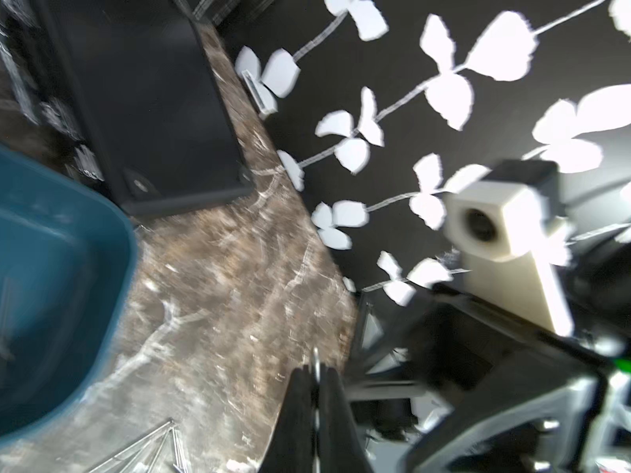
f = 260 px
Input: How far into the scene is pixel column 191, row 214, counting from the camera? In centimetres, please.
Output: 37.3 centimetres
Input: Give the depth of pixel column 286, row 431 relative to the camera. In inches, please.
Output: 2.7 inches
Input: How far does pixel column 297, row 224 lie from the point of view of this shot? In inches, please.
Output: 23.7 inches
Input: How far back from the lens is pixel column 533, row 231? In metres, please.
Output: 0.123 metres
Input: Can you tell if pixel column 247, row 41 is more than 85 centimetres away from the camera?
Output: no
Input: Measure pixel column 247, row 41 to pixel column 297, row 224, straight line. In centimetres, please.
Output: 40.2 centimetres
